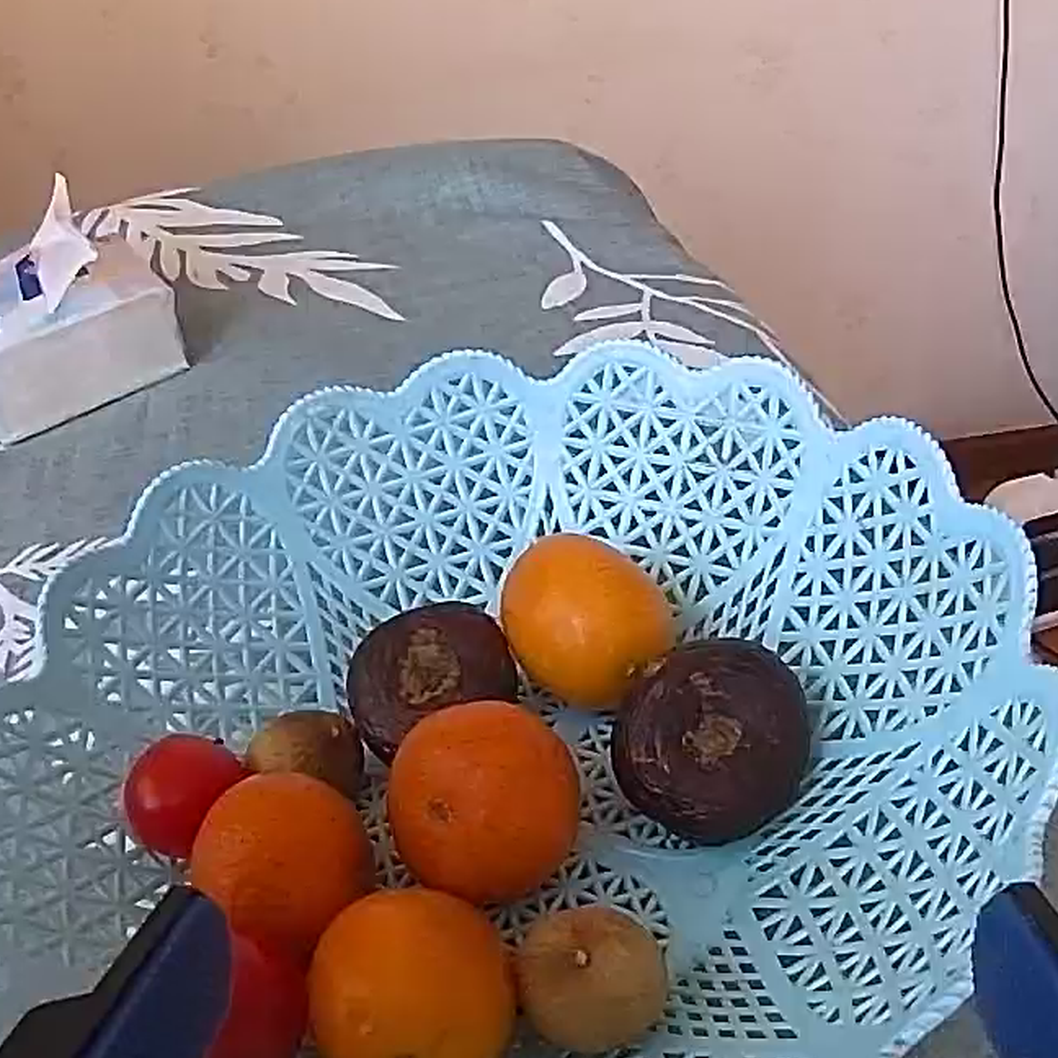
If a robot told to pick up whichever of the kiwi seen at (590, 973) or the orange seen at (408, 967) is on the right grabbed the wrong one, which did it grab?
The orange
If the kiwi seen at (590, 973) is tapped gently on its left side as the camera sees it, so it shifts a bit, are the orange seen at (408, 967) and the kiwi seen at (590, 973) closer together or further apart afterwards?
Further apart
Is the light blue lattice basket seen at (817, 944) closest to the right or left edge of the photo?
Right
